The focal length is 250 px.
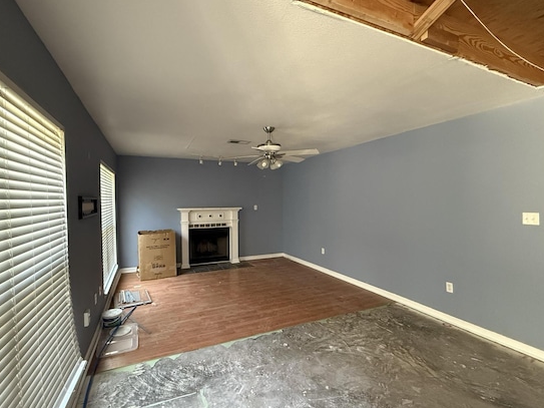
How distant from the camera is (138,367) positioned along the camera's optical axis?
84.7 inches

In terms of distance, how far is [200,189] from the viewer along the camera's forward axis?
569cm

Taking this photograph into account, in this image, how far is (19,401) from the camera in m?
1.09

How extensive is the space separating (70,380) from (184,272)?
3.42 metres

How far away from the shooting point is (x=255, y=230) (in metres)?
6.27

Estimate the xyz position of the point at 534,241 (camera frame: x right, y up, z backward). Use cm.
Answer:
(248, -35, -255)

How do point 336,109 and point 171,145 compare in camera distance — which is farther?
point 171,145

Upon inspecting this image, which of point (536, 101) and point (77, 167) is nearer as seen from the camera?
point (77, 167)

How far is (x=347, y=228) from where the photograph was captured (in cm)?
465

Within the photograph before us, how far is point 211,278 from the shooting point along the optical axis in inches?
187

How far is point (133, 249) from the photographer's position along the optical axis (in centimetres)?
507

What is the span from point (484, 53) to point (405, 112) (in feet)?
3.52

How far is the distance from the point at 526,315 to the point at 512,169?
1425mm

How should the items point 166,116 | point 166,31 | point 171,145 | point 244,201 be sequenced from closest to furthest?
point 166,31
point 166,116
point 171,145
point 244,201

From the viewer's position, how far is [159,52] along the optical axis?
5.31 feet

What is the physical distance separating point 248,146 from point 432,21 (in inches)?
129

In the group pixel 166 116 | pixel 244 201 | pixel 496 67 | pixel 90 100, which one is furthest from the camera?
pixel 244 201

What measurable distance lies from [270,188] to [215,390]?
487 centimetres

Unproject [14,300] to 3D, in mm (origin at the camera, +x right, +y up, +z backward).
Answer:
(-1218, -453, -1108)

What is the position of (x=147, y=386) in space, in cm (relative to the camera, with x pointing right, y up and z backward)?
(-100, -145, -193)

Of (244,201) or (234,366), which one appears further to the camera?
(244,201)

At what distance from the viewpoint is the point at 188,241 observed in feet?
17.9

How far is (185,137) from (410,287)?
12.7ft
